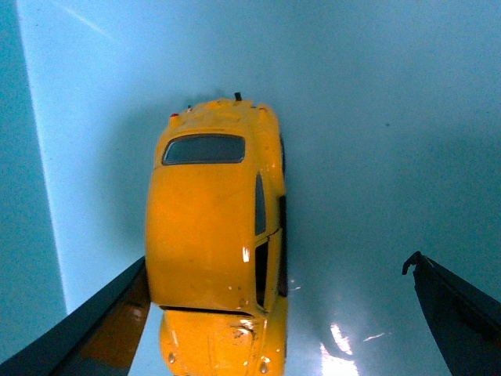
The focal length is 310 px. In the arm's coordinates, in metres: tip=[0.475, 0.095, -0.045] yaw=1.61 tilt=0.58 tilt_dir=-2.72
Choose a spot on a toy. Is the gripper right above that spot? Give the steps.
Toy: at (214, 235)
Spot straight below the gripper: (277, 258)
Offset right in the image ≈ -0.014 m
Offset up in the image ≈ 0.010 m
Image right, in the arm's axes = (cos(yaw), sin(yaw)) = (cos(1.61), sin(1.61)) = (-0.039, 0.999)
Image up, in the arm's axes = (-sin(yaw), cos(yaw)) = (-0.999, -0.039)
Move = offset right · image right + offset up · image up = -0.014 · (-0.039, 0.999) + 0.010 · (-0.999, -0.039) = (-0.009, -0.014) m
Goal = tip + move = (0.475, 0.095) + (-0.009, -0.014) = (0.466, 0.081) m
Length of the move = √((-0.009)² + (-0.014)²) = 0.017 m
Lined up (within 0.02 m)? 0.017 < 0.02, so yes
